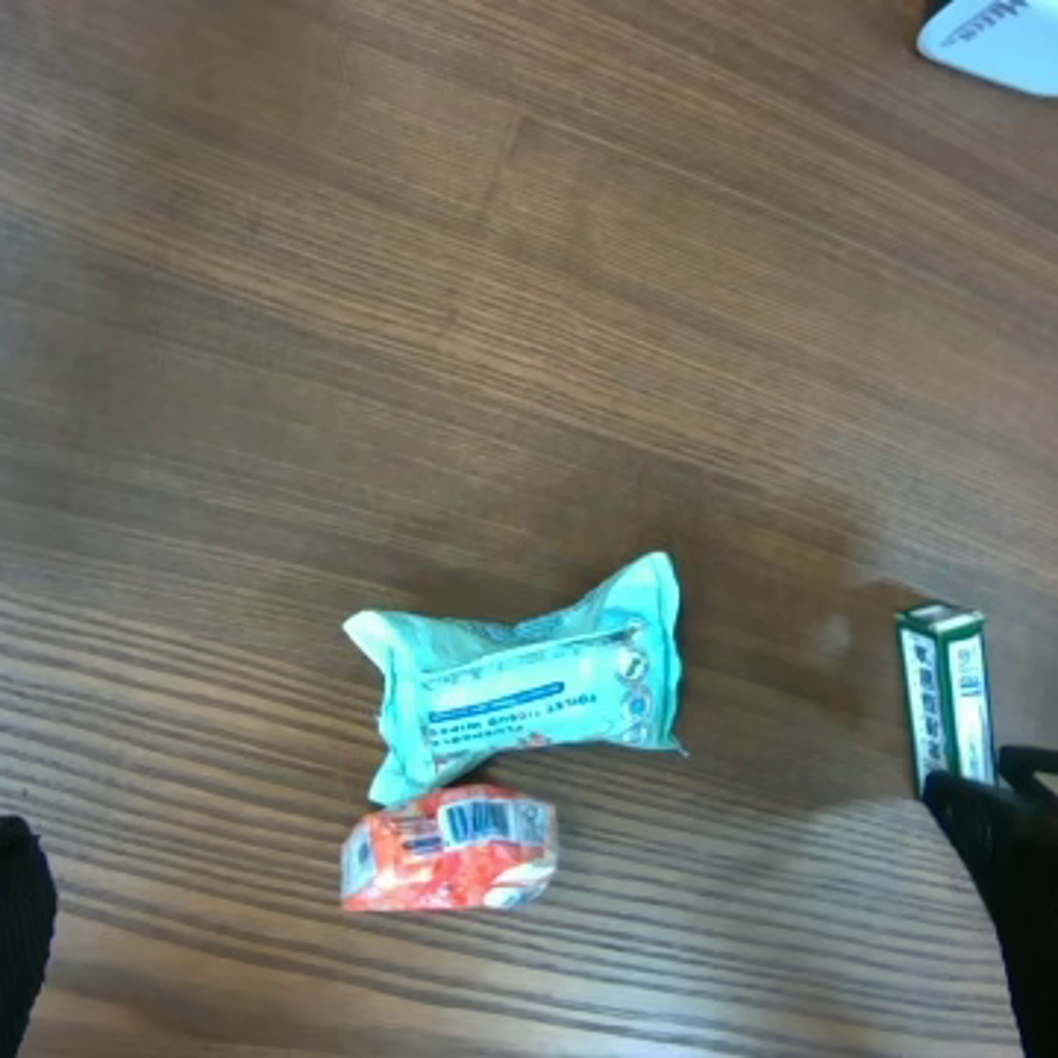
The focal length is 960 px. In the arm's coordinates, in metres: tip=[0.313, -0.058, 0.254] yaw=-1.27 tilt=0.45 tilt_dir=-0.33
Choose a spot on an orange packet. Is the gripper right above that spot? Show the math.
Orange packet: at (445, 853)
Where the gripper would land: (328, 553)
Gap right in the picture ≈ 0.035 m
Gap up in the picture ≈ -0.100 m
Picture right, in the arm's axes = (cos(yaw), sin(yaw)) = (cos(-1.27), sin(-1.27)) = (0.296, -0.955)
Picture up, in the arm's axes = (-sin(yaw), cos(yaw)) = (0.955, 0.296)
Move = gap right × picture right + gap up × picture up = 0.035 × (0.296, -0.955) + (-0.100) × (0.955, 0.296) = (-0.085, -0.063) m
Target = tip + move = (0.313, -0.058) + (-0.085, -0.063) = (0.228, -0.121) m
Length of the move = √((-0.085)² + (-0.063)²) = 0.106 m
Lined up (within 0.02 m)? 0.106 ≥ 0.02, so no
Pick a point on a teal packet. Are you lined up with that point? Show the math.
Teal packet: at (562, 677)
Where the gripper would land: (328, 553)
Gap right in the picture ≈ 0.076 m
Gap up in the picture ≈ -0.040 m
Picture right, in the arm's axes = (cos(yaw), sin(yaw)) = (cos(-1.27), sin(-1.27)) = (0.296, -0.955)
Picture up, in the arm's axes = (-sin(yaw), cos(yaw)) = (0.955, 0.296)
Move = gap right × picture right + gap up × picture up = 0.076 × (0.296, -0.955) + (-0.040) × (0.955, 0.296) = (-0.016, -0.084) m
Target = tip + move = (0.313, -0.058) + (-0.016, -0.084) = (0.297, -0.142) m
Length of the move = √((-0.016)² + (-0.084)²) = 0.086 m
Lined up (within 0.02 m)? 0.086 ≥ 0.02, so no
